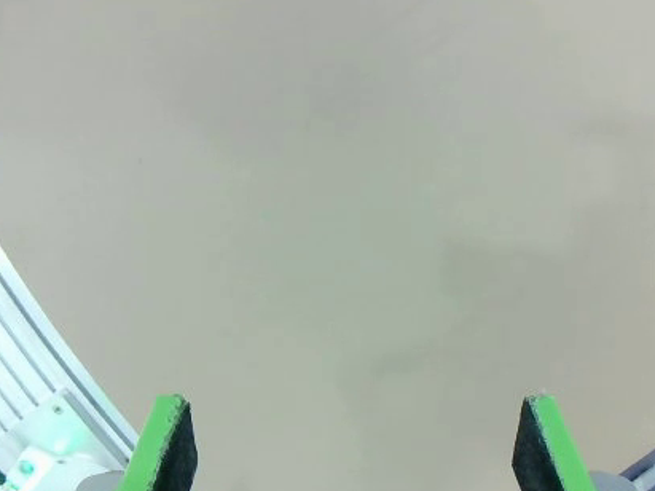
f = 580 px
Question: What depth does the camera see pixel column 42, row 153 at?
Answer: 36.8 centimeters

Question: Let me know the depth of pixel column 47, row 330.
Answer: 53.2 centimeters

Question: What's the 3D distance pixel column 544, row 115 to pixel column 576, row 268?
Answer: 11.0 centimeters

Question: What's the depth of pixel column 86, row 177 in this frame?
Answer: 37.1 centimeters

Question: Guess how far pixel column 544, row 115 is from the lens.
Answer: 36.4 centimeters

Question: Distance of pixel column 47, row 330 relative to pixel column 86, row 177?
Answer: 23.8 centimeters

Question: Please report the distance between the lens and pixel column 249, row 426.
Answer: 40.4 centimeters

